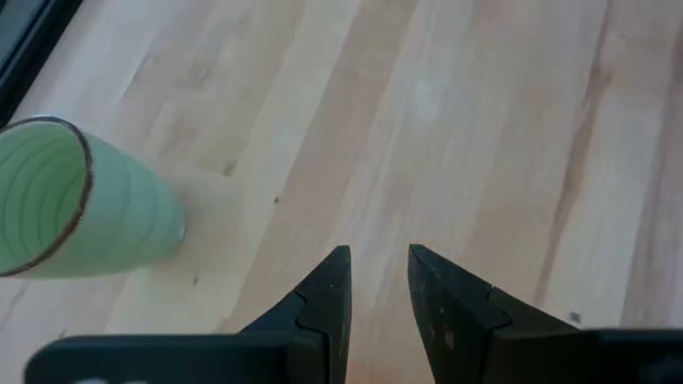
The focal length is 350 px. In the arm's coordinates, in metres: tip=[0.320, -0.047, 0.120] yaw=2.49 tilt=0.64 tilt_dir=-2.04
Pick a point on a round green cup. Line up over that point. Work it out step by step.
Round green cup: at (91, 211)
Going straight down, the gripper lands at: (385, 276)
Gap right in the picture ≈ -0.145 m
Gap up in the picture ≈ 0.028 m
Picture right, in the arm's axes = (cos(yaw), sin(yaw)) = (cos(2.49), sin(2.49)) = (-0.795, 0.606)
Picture up, in the arm's axes = (-sin(yaw), cos(yaw)) = (-0.606, -0.795)
Move = gap right × picture right + gap up × picture up = -0.145 × (-0.795, 0.606) + 0.028 × (-0.606, -0.795) = (0.098, -0.110) m
Goal = tip + move = (0.320, -0.047) + (0.098, -0.110) = (0.418, -0.157) m
Distance to move = √(0.098² + (-0.110)²) = 0.147 m
Already lined up (within 0.02 m)? 0.147 ≥ 0.02, so no
